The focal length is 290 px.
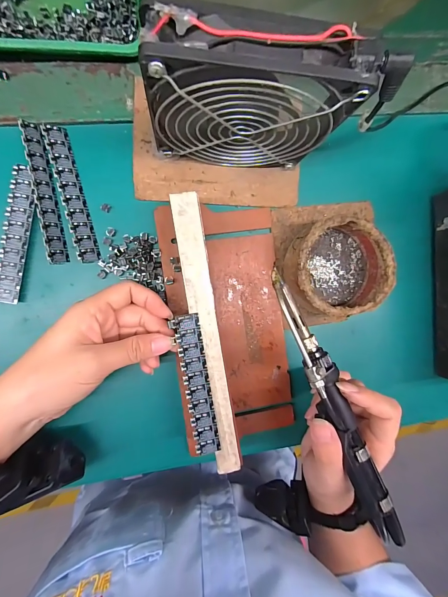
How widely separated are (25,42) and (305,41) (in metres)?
0.215

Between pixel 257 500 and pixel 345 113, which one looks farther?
pixel 257 500

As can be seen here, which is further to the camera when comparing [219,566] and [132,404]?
[132,404]

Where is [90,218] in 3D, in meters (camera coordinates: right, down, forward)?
(-0.113, -0.067, 0.247)

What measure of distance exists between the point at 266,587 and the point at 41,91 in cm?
40.0

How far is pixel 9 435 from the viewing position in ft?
0.613

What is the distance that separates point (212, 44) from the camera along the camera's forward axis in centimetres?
13.7

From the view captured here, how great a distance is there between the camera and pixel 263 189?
26.5 cm

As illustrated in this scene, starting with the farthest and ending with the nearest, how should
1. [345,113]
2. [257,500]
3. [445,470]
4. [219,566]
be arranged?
[445,470] → [257,500] → [219,566] → [345,113]

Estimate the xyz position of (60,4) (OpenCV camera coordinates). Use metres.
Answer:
(-0.130, -0.235, 0.235)

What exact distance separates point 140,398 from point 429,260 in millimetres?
315

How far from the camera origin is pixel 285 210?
268mm

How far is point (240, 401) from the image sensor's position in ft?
0.875

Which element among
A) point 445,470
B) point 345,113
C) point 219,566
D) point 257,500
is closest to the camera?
point 345,113

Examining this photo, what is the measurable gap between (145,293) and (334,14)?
0.857 feet

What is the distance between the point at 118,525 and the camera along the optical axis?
231 millimetres

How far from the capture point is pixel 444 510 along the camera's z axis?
5.452 feet

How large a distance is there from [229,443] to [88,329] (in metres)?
0.139

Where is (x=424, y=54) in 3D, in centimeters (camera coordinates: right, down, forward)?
(20.1, -24.5, 29.4)

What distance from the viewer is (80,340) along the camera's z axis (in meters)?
0.197

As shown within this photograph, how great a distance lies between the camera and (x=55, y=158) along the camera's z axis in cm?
23.2

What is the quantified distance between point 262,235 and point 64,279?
0.174 meters

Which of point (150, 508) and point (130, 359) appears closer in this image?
point (130, 359)
